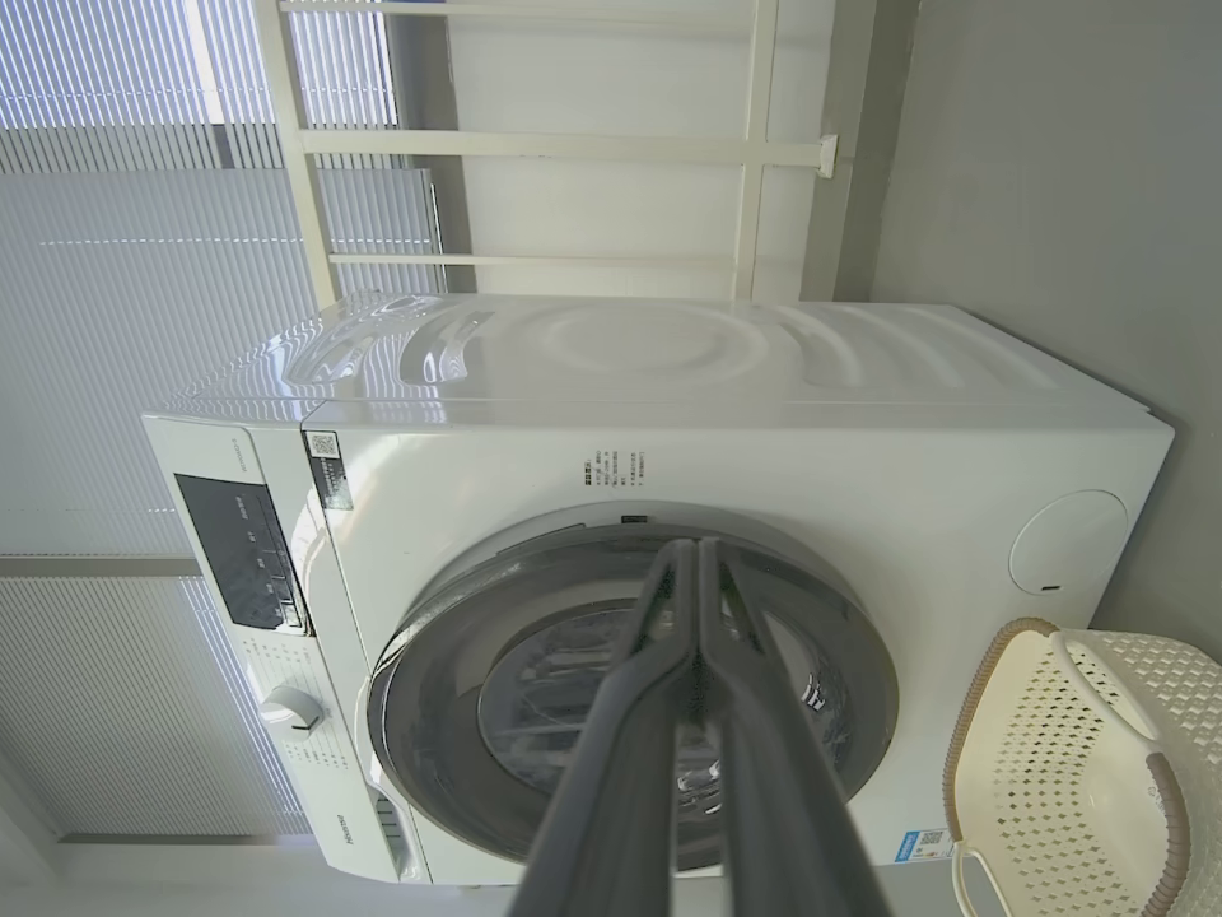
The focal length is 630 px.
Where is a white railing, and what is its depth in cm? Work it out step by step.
Pixel: (744, 150)
Opposite edges: (283, 152), (835, 152)
Size in pixels = 835 - 283 = 552 px
Actual size ≈ 92.7 cm
Distance = focal length · actual size / size in pixels = 630 · 92.7 / 552 = 105.8 cm
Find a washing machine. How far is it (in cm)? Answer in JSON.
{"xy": [443, 462], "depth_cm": 45.2}
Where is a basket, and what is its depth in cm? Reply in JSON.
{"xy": [1133, 787], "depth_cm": 56.4}
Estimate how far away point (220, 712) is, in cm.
173.5
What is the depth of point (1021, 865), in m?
0.544
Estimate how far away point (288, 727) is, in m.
0.560
